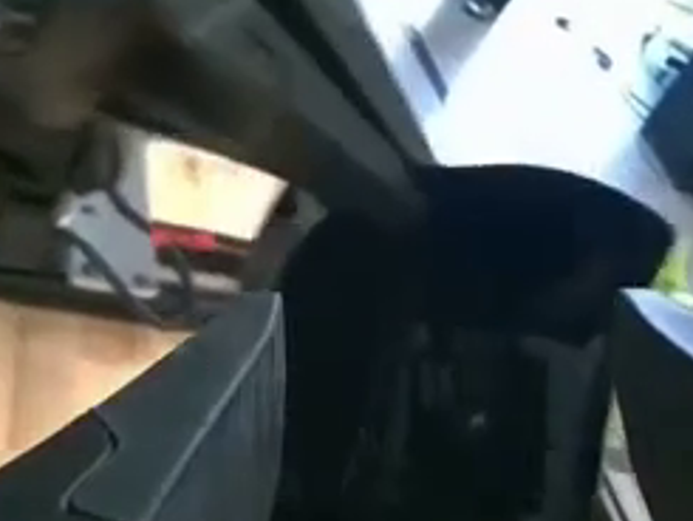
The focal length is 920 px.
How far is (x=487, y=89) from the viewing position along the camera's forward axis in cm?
338.3

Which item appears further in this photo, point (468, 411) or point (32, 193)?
point (32, 193)

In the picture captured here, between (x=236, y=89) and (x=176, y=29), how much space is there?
0.053 feet

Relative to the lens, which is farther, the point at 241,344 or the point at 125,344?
the point at 125,344

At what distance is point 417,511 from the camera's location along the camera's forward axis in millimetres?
179

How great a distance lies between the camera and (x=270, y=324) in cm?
9.6

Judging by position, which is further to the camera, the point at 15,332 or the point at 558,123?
the point at 558,123

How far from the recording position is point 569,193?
0.172 meters

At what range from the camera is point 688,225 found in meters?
3.243

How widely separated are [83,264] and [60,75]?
0.370 metres

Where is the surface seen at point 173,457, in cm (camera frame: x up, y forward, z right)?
(-1.4, 6.9, -1.2)

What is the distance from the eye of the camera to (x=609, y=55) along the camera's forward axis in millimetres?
4190

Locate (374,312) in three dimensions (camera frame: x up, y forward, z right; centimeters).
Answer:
(-1.0, 18.8, 0.6)

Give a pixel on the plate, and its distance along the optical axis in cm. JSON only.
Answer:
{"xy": [445, 505], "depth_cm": 17.7}

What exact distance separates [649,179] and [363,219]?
3427 mm

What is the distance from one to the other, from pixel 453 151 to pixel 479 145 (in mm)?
160

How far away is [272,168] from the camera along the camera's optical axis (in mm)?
188

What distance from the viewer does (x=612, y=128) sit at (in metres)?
3.641
